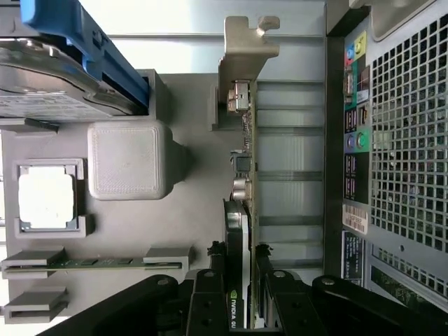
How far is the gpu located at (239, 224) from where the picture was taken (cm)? 14.0
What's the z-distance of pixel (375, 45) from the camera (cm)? 18.3
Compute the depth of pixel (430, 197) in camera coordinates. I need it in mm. 135
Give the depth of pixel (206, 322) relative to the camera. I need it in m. 0.076
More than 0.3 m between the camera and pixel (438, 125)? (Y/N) N
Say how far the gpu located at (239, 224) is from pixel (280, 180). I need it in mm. 116
